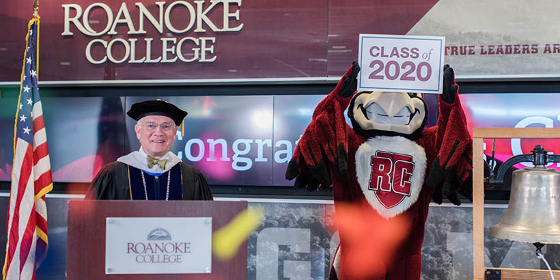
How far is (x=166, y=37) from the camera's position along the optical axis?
11.4 feet

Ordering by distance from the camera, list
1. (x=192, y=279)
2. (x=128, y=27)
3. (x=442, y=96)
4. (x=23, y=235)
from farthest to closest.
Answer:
(x=128, y=27) → (x=23, y=235) → (x=442, y=96) → (x=192, y=279)

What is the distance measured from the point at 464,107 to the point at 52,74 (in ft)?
9.72

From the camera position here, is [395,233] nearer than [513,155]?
Yes

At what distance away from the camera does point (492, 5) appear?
319 cm

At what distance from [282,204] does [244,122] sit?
645 millimetres

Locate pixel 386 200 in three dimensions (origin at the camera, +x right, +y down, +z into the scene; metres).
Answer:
(0.53, 0.30, 2.36)

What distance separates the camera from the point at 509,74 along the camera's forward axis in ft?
10.5

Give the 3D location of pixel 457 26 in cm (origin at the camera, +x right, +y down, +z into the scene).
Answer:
(120, -77, 321)

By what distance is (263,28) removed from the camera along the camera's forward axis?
3402mm

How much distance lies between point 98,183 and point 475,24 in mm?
2576

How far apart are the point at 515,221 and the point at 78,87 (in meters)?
3.06

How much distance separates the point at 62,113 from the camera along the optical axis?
3.56 m

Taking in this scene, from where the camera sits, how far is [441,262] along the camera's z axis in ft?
10.4

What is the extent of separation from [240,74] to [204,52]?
12.2 inches

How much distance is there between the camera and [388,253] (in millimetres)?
2375

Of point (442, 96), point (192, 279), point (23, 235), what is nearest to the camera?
point (192, 279)

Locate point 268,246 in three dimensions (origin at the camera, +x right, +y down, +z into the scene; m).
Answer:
(-0.08, 0.75, 3.33)

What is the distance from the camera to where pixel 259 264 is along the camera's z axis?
11.0 ft

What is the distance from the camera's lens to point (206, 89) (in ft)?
11.4

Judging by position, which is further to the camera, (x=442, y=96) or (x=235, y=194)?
(x=235, y=194)

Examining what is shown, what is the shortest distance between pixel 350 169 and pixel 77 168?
2.14 meters

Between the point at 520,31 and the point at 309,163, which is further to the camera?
the point at 520,31
